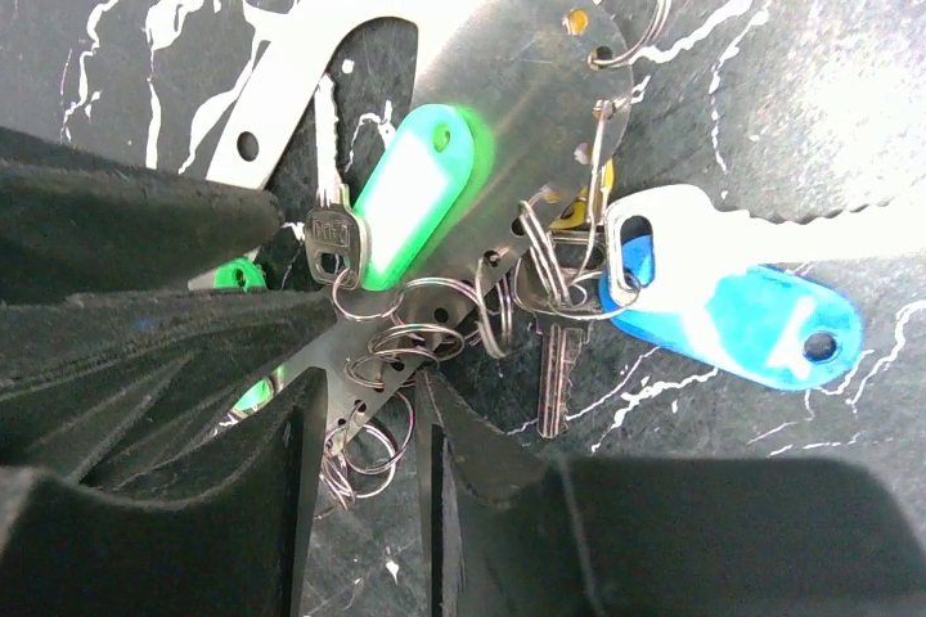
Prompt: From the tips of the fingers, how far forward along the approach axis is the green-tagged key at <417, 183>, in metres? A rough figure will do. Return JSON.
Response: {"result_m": 0.02}

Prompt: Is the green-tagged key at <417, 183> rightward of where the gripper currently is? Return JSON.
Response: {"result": true}

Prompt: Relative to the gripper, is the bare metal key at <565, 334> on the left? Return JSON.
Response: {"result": false}

